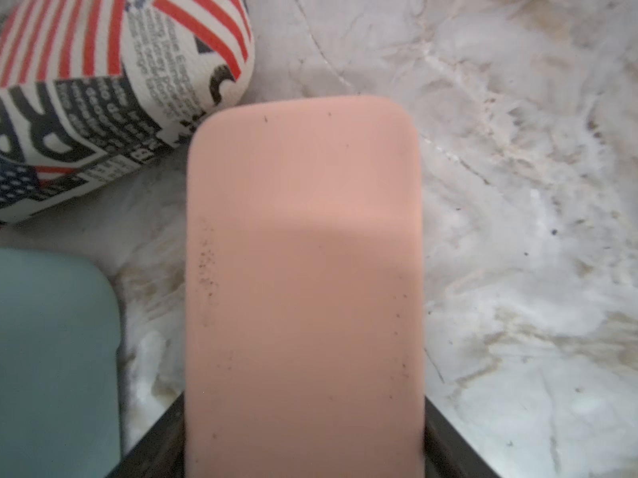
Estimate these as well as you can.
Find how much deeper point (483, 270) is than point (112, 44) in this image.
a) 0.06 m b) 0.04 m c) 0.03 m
c)
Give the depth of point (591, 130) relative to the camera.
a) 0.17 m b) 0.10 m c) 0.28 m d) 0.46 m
b)
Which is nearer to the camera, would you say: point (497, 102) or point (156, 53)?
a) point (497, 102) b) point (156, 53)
b)
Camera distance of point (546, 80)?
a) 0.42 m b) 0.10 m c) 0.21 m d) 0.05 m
b)
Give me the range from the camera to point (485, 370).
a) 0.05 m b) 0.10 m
b)
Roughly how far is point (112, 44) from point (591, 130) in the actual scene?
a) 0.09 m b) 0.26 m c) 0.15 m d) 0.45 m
c)
